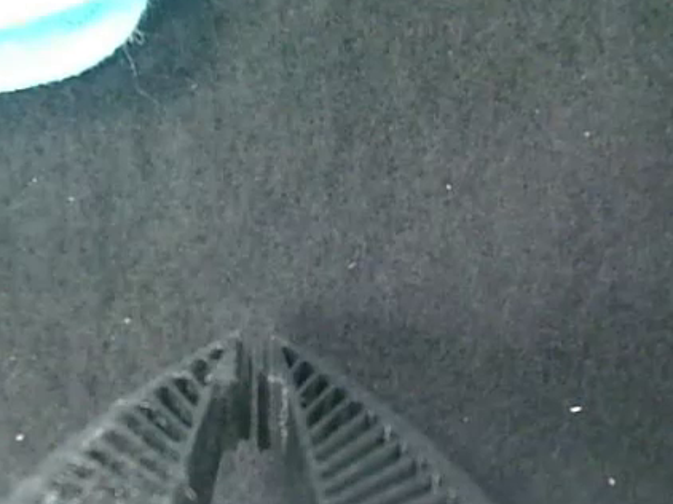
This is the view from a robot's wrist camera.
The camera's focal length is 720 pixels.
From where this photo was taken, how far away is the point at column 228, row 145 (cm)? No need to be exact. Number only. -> 15
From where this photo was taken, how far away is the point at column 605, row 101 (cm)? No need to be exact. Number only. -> 15
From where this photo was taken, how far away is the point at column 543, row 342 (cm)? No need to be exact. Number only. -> 15
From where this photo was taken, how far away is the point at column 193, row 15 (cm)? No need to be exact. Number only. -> 16
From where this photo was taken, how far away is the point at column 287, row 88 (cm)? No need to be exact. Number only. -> 15
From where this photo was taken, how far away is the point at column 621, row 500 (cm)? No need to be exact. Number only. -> 15
